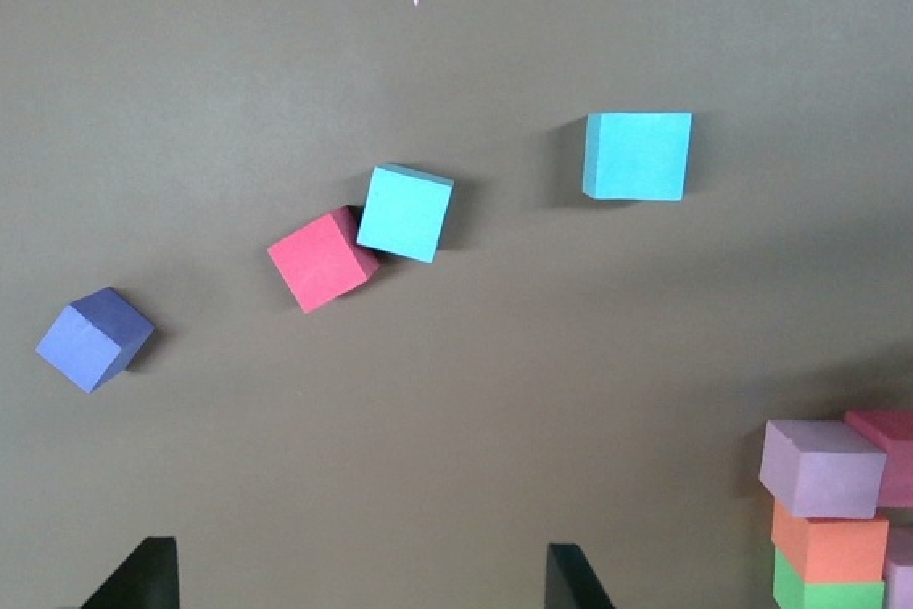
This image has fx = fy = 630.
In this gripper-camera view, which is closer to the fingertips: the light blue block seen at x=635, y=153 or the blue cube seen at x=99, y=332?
light blue block
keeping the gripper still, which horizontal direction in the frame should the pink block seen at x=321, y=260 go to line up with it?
right
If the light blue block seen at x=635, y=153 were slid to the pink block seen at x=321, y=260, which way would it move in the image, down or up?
down
